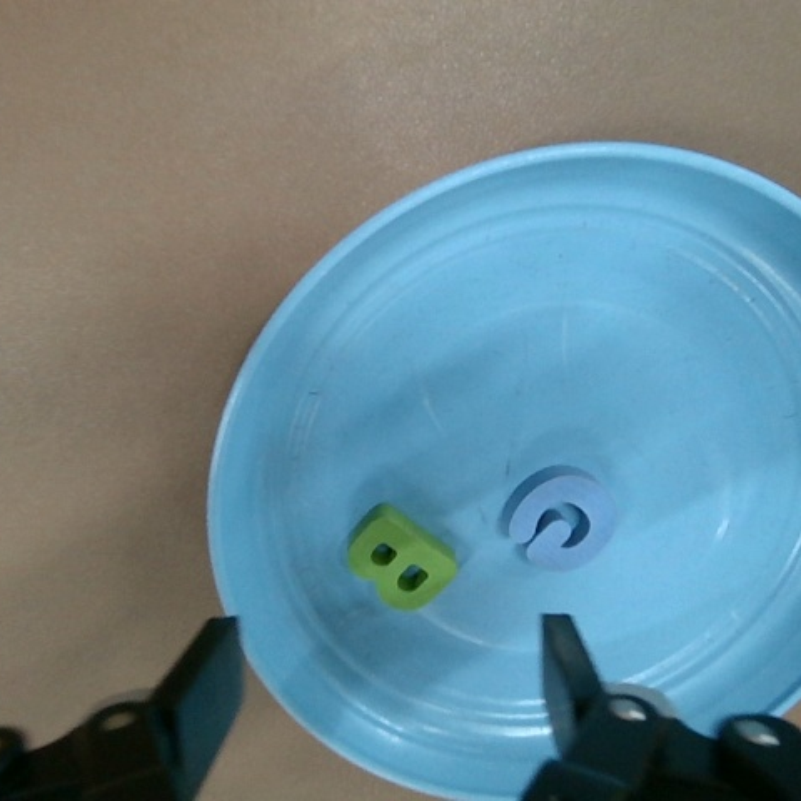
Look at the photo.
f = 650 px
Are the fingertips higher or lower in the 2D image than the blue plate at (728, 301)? Lower.
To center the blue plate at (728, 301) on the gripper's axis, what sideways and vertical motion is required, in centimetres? Right 9.4 centimetres; up 8.6 centimetres.
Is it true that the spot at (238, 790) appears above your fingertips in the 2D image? No.
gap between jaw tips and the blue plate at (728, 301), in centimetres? 12.9 centimetres.
